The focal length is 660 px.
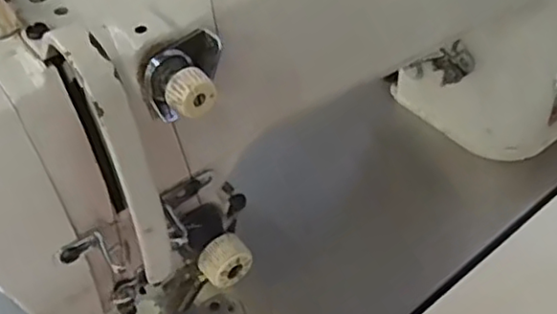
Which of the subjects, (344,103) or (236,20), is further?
(344,103)

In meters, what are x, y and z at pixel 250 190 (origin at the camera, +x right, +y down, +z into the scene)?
(-0.018, 0.022, 0.433)

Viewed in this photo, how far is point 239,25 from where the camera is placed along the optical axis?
0.234 metres

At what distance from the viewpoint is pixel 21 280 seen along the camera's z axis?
0.236 meters

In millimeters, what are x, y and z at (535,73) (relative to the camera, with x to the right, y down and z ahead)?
(158, -52, 400)

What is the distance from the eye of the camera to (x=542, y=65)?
0.395 m

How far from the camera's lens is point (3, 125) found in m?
0.200

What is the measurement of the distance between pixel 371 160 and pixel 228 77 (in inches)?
9.90

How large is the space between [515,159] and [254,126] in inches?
10.17

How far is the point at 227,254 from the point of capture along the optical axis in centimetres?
26.2

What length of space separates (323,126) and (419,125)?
2.87 inches

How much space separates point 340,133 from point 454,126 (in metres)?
0.080

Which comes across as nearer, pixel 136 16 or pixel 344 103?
pixel 136 16

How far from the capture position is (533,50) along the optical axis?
1.255ft

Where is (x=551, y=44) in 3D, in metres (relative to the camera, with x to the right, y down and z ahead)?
(0.163, -0.067, 0.386)

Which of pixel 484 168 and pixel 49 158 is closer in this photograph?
pixel 49 158

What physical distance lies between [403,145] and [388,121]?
2.3 cm

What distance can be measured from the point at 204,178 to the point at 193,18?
0.071 meters

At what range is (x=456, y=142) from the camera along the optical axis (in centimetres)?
46.8

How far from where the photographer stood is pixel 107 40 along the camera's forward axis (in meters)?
0.213

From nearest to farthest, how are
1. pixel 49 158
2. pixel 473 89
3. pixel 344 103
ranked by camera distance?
pixel 49 158
pixel 473 89
pixel 344 103

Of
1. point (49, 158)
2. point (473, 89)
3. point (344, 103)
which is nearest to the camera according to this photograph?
point (49, 158)

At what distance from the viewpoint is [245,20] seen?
235 mm
